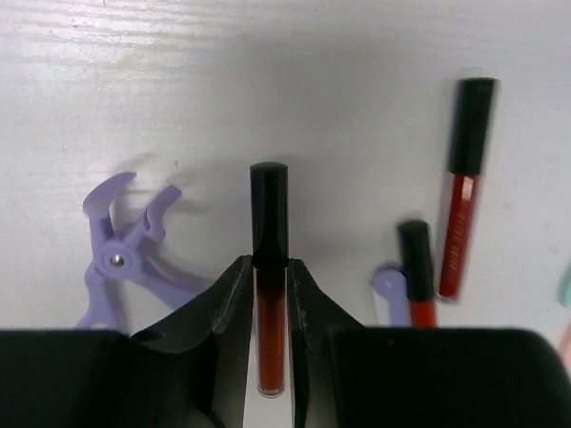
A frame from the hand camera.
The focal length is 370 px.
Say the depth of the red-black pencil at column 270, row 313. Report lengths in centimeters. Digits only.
14.4
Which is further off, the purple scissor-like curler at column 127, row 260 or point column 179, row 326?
purple scissor-like curler at column 127, row 260
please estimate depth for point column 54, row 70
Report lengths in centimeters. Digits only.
13.1
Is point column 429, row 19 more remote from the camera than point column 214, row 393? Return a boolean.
true
